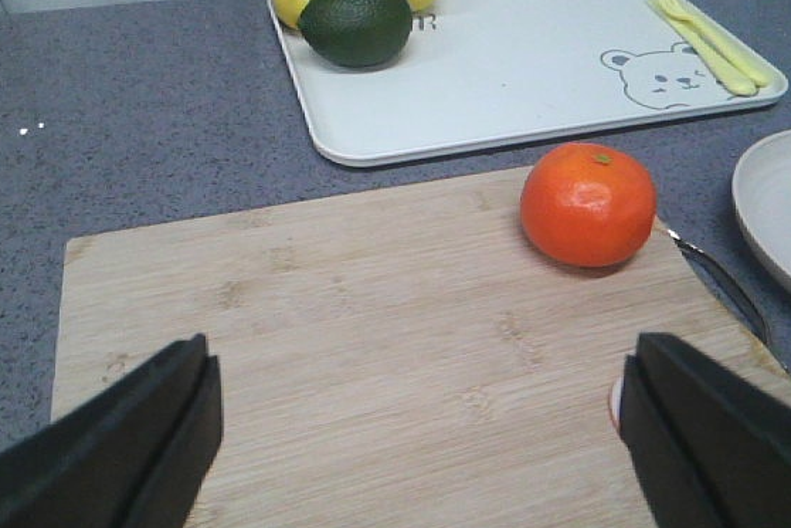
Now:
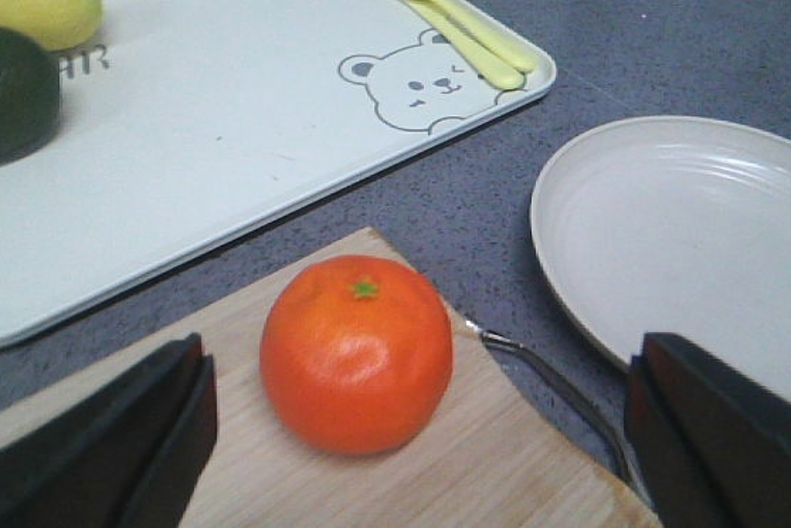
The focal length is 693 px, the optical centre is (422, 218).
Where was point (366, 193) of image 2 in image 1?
[605, 140]
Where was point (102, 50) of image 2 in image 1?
[433, 17]
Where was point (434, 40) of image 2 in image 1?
[684, 50]
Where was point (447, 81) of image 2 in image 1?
[688, 80]
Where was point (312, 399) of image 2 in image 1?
[555, 212]
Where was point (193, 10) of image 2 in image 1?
[499, 2]
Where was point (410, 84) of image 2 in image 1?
[656, 77]
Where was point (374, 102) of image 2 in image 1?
[624, 84]
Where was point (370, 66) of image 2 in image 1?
[627, 59]
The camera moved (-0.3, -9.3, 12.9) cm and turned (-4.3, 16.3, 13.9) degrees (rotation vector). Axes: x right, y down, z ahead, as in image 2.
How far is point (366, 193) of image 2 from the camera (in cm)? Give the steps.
Match in image 1: (605, 140)
Lens distortion: small
Corrected for the turn = (605, 140) rotated by (4.3, -16.3, -13.9) degrees = (377, 72)
Shift in y = 72 - 193 = -121 px
Pixels from centre = 72 - 218 = -146 px
Depth = (focal length * move down - pixels from centre * move ahead) / shift = (693 * (-9.3) - (-146) * 12.9) / (-121) = (-6444.9 - (-1883.4)) / (-121) = -4561.5 / (-121) = 37.7 cm
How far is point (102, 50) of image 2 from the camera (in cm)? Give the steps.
Match in image 1: (433, 17)
Lens distortion: small
Corrected for the turn = (433, 17) rotated by (4.3, -16.3, -13.9) degrees = (171, -23)
Shift in y = -23 - 50 = -73 px
Pixels from centre = -23 - 218 = -241 px
Depth = (focal length * move down - pixels from centre * move ahead) / shift = (693 * (-9.3) - (-241) * 12.9) / (-73) = (-6444.9 - (-3108.9)) / (-73) = -3336 / (-73) = 45.7 cm
